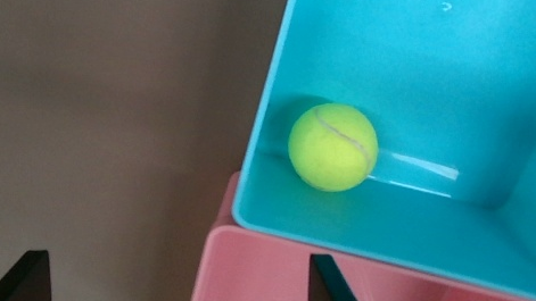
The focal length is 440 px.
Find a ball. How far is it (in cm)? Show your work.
Location: (331, 141)
Edge pixels: (288, 147), (377, 147)
Size in the image = 377 - 288 = 89 px
Actual size: about 7.0 cm
Depth = focal length * actual size / size in the image = 440 * 7.0 / 89 = 34.6 cm
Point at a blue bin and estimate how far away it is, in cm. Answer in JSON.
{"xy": [428, 21], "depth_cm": 35.9}
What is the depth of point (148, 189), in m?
0.429
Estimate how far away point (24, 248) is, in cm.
46.6
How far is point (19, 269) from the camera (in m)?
0.133
